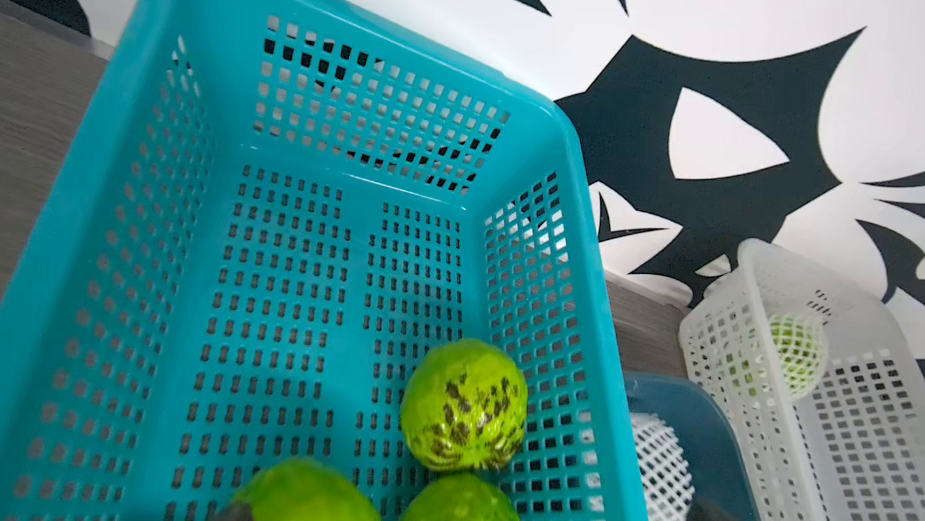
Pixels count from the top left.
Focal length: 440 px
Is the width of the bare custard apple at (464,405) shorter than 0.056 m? no
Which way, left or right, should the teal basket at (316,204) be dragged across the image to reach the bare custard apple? right
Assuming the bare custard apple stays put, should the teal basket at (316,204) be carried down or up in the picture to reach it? down
